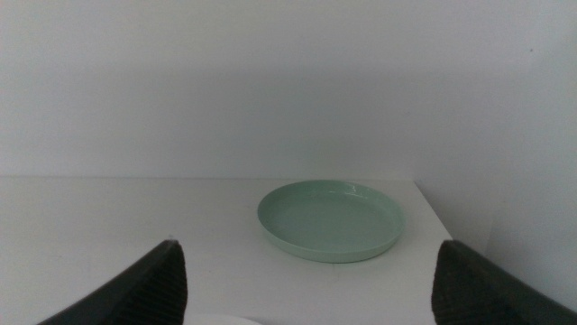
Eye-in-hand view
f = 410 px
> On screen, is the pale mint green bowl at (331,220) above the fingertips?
Yes.
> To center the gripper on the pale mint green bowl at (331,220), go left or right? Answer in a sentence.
Horizontally, the pale mint green bowl at (331,220) is offset from the gripper to the right.
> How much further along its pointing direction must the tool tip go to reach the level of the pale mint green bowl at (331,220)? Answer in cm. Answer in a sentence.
The fingertips would draw even with the pale mint green bowl at (331,220) after a forward move of 38.7 centimeters.
